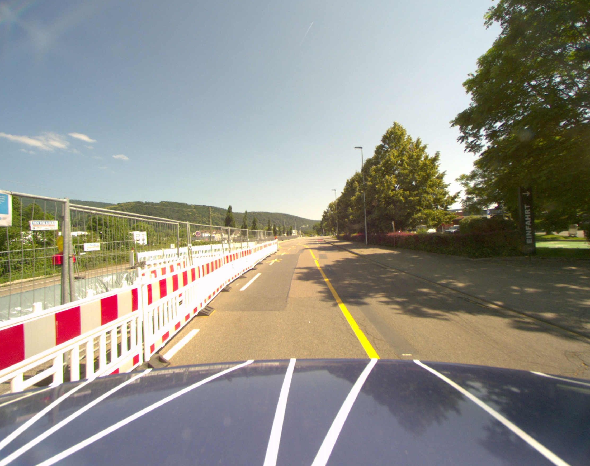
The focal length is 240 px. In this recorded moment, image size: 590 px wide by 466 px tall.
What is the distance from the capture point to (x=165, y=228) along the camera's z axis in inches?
192

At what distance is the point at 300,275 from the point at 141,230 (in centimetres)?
654

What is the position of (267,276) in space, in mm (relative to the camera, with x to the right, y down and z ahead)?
(-1140, 1801, 9917)

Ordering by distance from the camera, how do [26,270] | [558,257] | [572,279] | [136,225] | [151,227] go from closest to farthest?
[136,225] → [151,227] → [572,279] → [558,257] → [26,270]

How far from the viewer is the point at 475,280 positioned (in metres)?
7.33

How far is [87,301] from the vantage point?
41.2 ft

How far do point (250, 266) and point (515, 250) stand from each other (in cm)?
1075

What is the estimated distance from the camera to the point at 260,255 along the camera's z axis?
14.0 m

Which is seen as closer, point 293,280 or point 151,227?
point 151,227

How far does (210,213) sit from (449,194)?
161 feet

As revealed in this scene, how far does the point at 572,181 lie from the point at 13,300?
22.1 meters

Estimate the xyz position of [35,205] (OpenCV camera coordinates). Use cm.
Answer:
(-8332, -857, 7686)

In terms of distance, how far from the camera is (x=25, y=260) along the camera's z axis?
1626 centimetres

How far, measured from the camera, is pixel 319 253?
66.7ft

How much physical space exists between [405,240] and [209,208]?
50136mm

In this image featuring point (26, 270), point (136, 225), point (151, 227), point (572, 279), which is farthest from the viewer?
point (26, 270)

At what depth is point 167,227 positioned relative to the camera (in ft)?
16.0

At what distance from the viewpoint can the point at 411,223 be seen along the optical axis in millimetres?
21165

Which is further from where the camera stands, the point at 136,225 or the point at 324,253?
the point at 324,253

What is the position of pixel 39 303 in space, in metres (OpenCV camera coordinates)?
(-11.78, 3.26, 10.94)

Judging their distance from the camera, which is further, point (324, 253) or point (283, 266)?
point (324, 253)

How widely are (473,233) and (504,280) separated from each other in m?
4.35

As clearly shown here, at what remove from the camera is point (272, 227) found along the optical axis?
203ft
